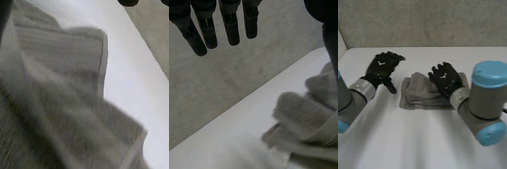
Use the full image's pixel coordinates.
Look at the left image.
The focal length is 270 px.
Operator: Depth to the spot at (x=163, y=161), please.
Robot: 400 mm, roughly.
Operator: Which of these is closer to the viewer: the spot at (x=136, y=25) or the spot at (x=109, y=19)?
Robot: The closer one is the spot at (x=109, y=19).
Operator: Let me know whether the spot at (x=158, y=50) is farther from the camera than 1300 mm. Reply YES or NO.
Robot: NO
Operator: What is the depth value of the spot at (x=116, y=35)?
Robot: Approximately 611 mm.
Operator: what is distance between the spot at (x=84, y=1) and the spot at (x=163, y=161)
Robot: They're about 385 mm apart.
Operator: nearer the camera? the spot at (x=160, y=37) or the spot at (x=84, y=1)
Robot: That's the spot at (x=84, y=1).
